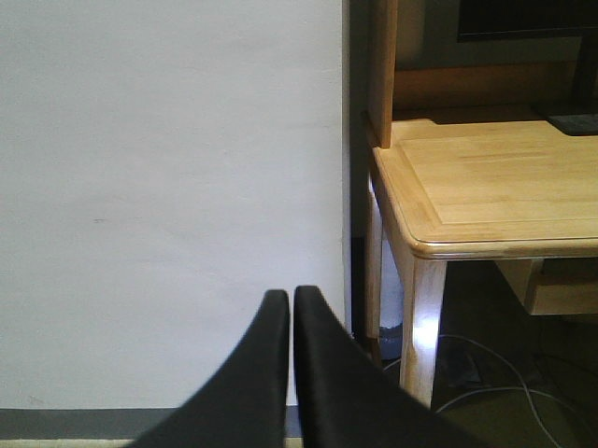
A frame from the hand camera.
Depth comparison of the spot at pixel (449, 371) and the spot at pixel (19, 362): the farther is the spot at pixel (449, 371).
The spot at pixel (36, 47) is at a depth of 71.6 centimeters.
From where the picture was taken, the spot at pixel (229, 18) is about 68.7 centimeters away.
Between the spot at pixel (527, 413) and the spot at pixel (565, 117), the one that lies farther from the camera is the spot at pixel (527, 413).
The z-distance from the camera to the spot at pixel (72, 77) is 73.6 centimeters.
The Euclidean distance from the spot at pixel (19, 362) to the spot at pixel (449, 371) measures 106.8 centimeters.
